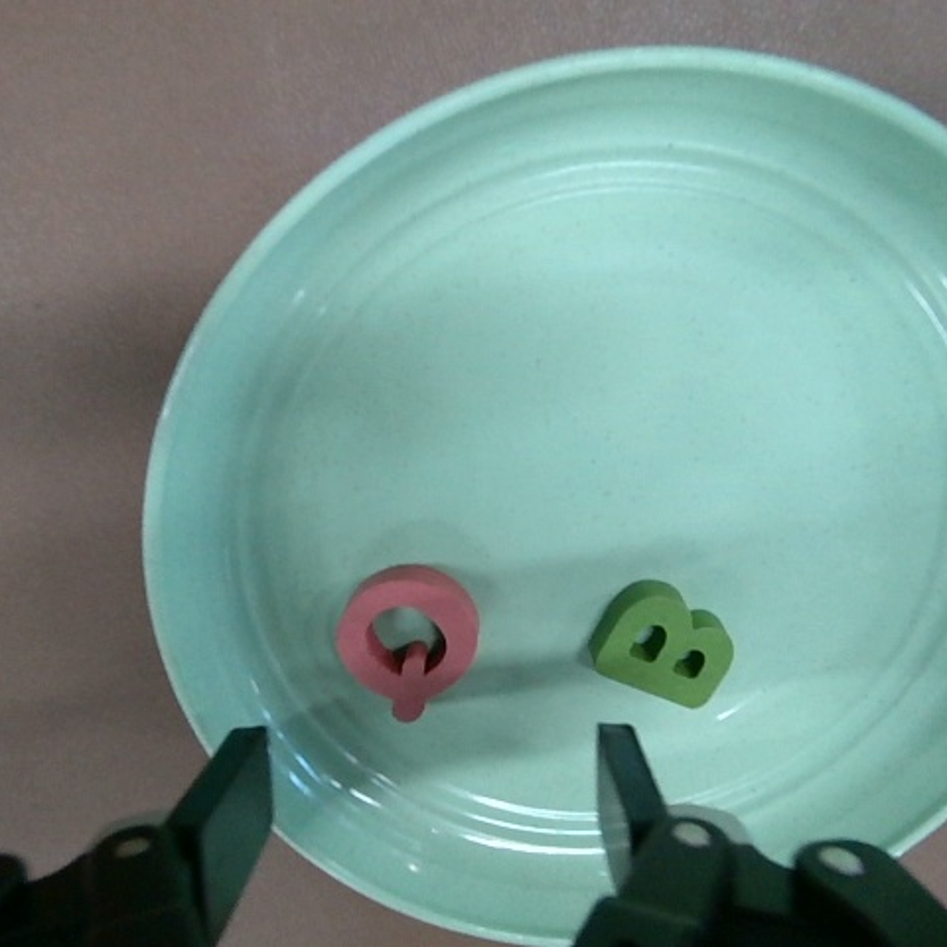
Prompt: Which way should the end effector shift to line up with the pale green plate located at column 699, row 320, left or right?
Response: right

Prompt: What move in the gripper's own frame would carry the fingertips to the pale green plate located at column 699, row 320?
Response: right: 2.2 inches, then up: 3.6 inches, then forward: 0.3 inches

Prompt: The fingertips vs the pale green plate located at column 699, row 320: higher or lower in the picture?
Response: lower

